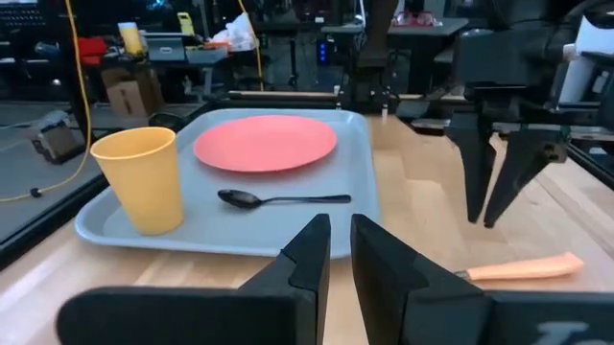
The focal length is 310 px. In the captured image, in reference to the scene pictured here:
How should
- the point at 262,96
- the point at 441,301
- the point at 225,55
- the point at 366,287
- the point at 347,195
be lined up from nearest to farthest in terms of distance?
the point at 441,301
the point at 366,287
the point at 347,195
the point at 262,96
the point at 225,55

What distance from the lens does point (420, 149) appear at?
55.9 cm

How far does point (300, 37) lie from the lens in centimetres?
370.0

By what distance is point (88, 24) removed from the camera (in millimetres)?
3219

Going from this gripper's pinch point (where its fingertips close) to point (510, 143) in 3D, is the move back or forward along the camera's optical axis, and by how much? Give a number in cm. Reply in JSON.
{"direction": "forward", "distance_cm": 12.6}

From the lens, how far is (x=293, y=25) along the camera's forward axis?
10.969ft

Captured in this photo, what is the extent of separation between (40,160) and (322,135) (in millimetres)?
2886

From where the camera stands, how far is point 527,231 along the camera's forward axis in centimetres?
36.0

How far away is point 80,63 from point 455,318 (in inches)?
98.94

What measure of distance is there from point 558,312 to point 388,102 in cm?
73.7

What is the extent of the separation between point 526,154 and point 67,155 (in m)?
3.116

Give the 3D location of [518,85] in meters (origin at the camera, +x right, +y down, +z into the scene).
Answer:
(0.143, -0.062, 0.210)

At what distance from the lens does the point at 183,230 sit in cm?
36.9

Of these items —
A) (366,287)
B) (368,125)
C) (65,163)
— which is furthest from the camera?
(65,163)

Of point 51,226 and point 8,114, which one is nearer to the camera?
point 51,226

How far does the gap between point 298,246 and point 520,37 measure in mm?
207

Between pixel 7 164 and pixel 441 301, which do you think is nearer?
pixel 441 301

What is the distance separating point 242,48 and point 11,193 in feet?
5.993

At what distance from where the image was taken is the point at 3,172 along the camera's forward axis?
2.314 meters

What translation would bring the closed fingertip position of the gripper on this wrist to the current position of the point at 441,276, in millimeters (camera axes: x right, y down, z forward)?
(17, 1, -47)

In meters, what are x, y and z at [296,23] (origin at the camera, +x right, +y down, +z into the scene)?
(-0.138, -1.634, 3.321)

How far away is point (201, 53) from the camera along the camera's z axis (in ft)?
6.175

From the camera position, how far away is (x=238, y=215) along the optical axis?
0.393 metres

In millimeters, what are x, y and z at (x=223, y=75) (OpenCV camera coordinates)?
(-643, -745, 2298)

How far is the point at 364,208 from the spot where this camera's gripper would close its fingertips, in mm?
297

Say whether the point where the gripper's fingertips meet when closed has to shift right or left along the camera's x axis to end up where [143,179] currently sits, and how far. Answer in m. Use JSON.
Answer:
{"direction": "left", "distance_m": 0.180}
